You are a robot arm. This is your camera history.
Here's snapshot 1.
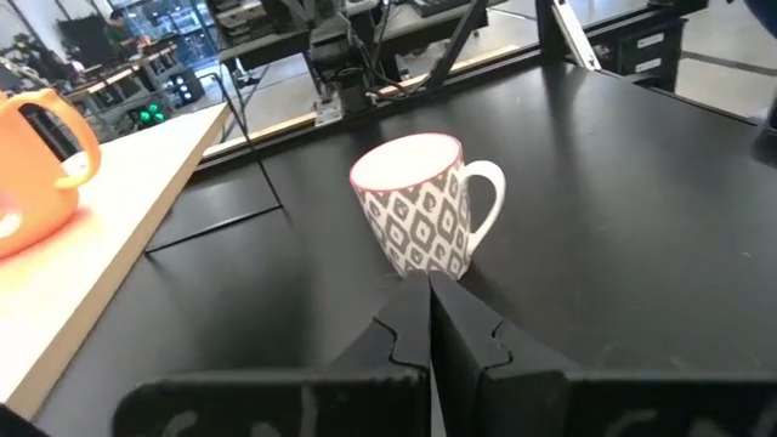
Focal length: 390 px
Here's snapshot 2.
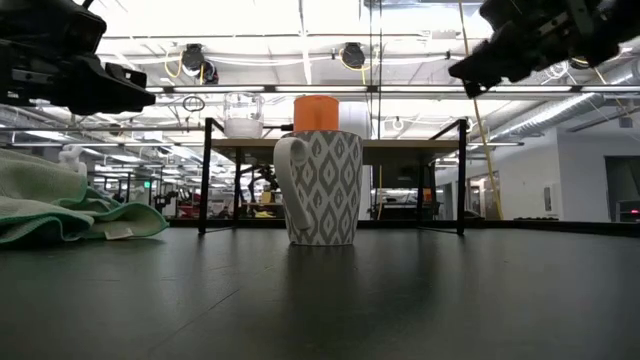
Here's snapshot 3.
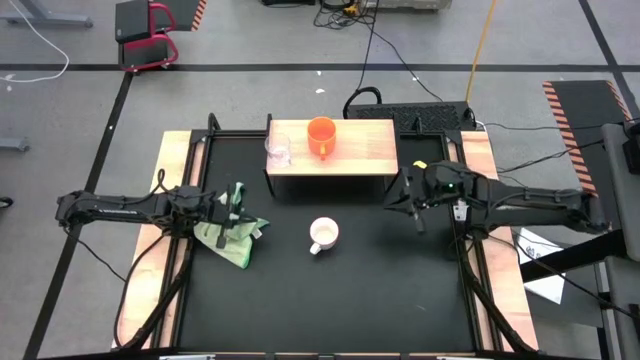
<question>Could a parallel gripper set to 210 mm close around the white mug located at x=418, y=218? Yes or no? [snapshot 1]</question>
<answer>yes</answer>
